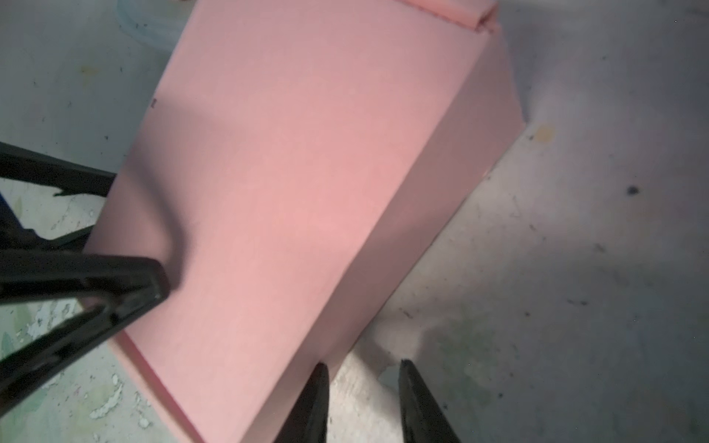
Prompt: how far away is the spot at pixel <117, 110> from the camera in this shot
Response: 0.174 meters

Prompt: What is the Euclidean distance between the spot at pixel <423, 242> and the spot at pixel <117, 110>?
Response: 0.225 meters

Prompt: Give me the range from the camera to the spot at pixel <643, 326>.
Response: 0.082 meters

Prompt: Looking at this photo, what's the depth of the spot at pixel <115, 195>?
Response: 0.103 meters

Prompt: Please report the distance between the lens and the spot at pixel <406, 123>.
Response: 0.065 meters

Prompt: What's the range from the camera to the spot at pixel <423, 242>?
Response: 0.095 meters

